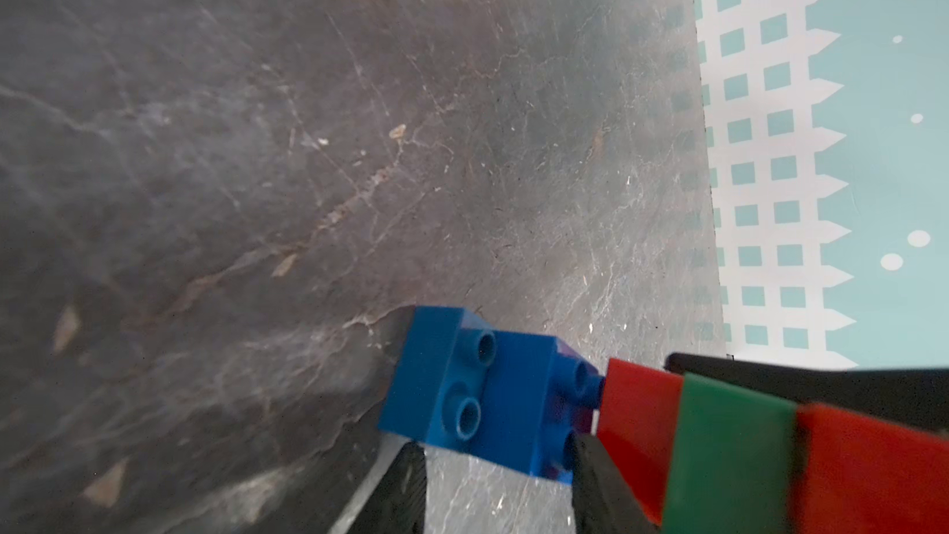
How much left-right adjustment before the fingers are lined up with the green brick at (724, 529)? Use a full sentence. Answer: Laterally, the green brick at (724, 529) lies away from the gripper tips by 4.7 cm right.
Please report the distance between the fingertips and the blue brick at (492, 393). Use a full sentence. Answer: The gap between the jaw tips and the blue brick at (492, 393) is about 1.5 cm.
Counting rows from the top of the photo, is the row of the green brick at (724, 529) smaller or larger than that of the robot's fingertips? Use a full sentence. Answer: The row number is larger for the green brick at (724, 529).
